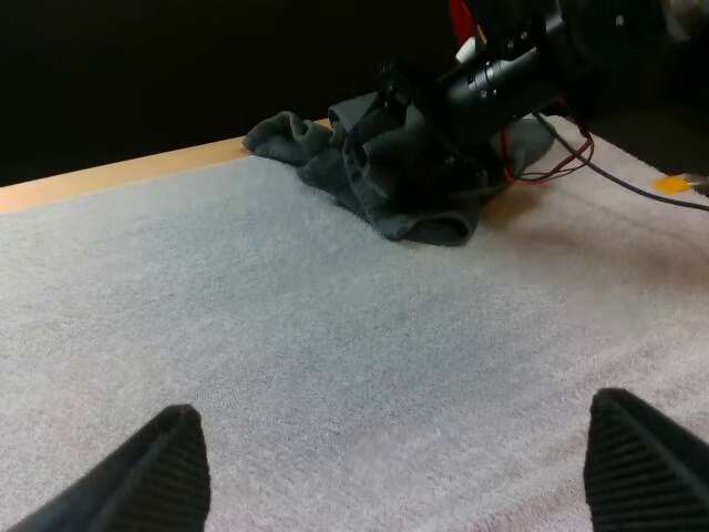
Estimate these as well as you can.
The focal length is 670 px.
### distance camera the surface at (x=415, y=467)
Around 0.449 metres.

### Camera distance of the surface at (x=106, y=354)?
Around 0.526 metres.

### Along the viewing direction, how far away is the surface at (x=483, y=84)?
Around 0.558 metres.

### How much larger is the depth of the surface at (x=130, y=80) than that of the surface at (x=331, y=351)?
Around 0.253 metres.

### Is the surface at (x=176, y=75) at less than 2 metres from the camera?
Yep.

